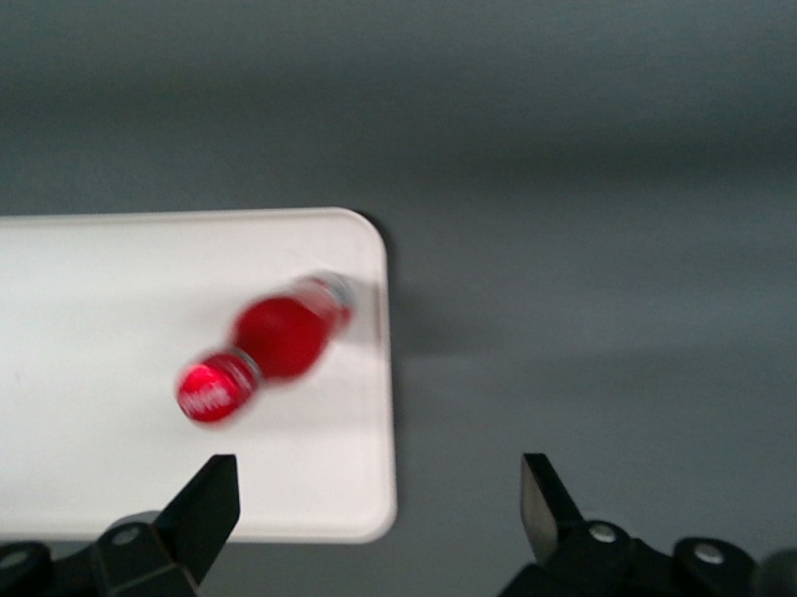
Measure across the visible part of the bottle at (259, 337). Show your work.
Real size ~ 4.2 cm
Edge pixels: (244, 311), (283, 380)
Size in the image = sqrt((283 - 244)**2 + (380 - 311)**2) = 79 px
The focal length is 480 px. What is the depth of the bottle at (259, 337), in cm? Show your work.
Depth = focal length * real size / size in the image = 480 * 4.2 / 79 = 25.5 cm
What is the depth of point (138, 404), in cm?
38.5
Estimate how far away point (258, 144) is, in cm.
34.7
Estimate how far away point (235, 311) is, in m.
0.368
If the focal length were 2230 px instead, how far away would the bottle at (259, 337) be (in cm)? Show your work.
Depth = focal length * real size / size in the image = 2230 * 4.2 / 79 = 118.6 cm
